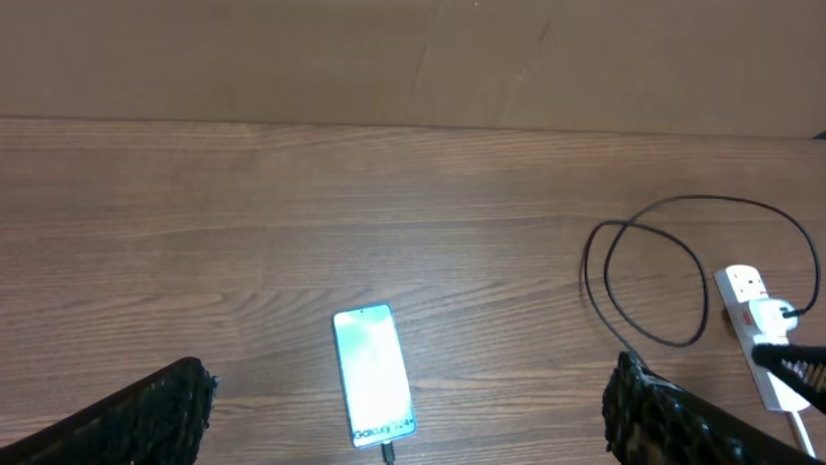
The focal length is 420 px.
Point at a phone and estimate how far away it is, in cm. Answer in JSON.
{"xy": [371, 363], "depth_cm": 51.3}
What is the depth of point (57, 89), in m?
0.526
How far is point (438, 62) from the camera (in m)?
0.550
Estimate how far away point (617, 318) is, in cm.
60.3
